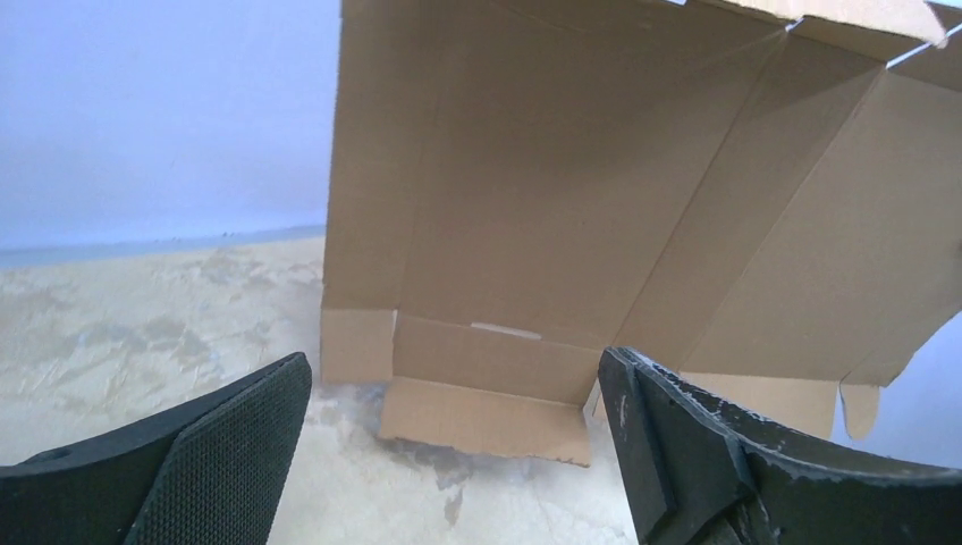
The cardboard at pixel column 649, row 175: left or right of the hand?
Answer: right
how far is the cardboard at pixel column 649, row 175 in front of gripper along the direction its pointing
Use cm. Number only.
Answer: 17
